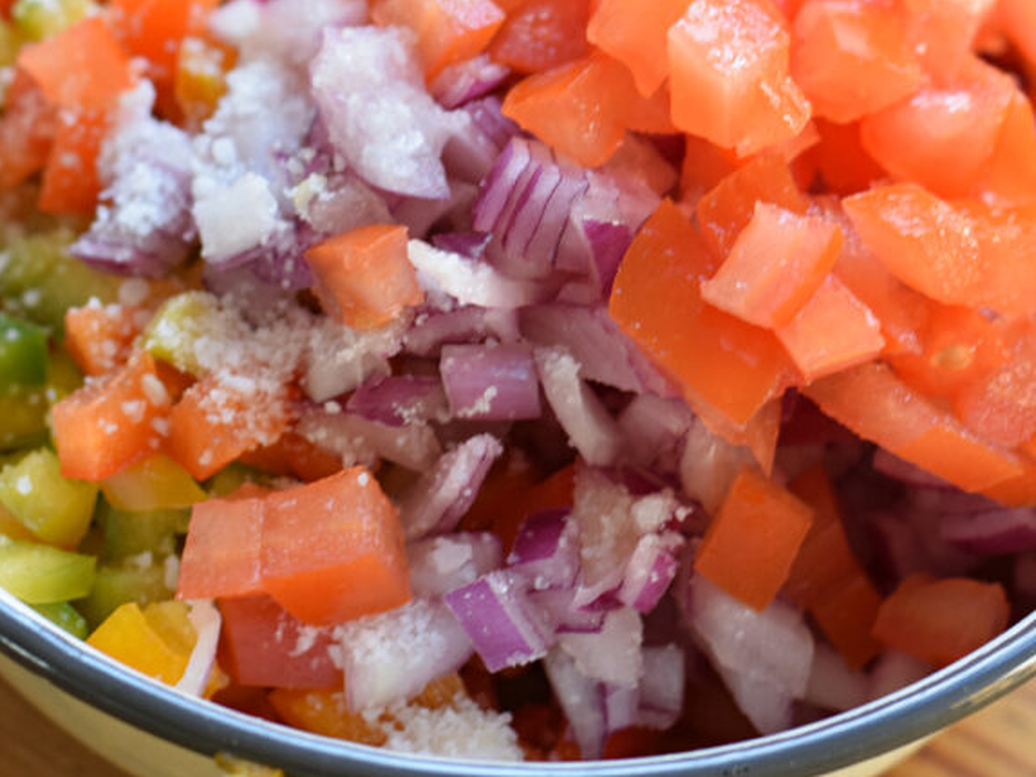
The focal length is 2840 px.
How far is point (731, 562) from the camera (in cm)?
29.7
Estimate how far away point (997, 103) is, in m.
0.309
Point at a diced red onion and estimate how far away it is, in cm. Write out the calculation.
Pixel: (380, 111)
Endpoints: (337, 28), (427, 197)
Size in pixels = sqrt((427 - 337)^2 + (197 - 28)^2) = 191 px
True size: about 2.1 cm
Depth = focal length * true size / size in pixels = 2840 * 2.1 / 191 = 31.2 cm
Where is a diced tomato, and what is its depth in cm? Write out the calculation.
Pixel: (691, 322)
Endpoints: (635, 235), (756, 414)
Size in pixels = sqrt((756 - 635)^2 + (414 - 235)^2) = 216 px
True size: about 2.2 cm
Depth = focal length * true size / size in pixels = 2840 * 2.2 / 216 = 28.9 cm
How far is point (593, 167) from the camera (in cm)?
30.3
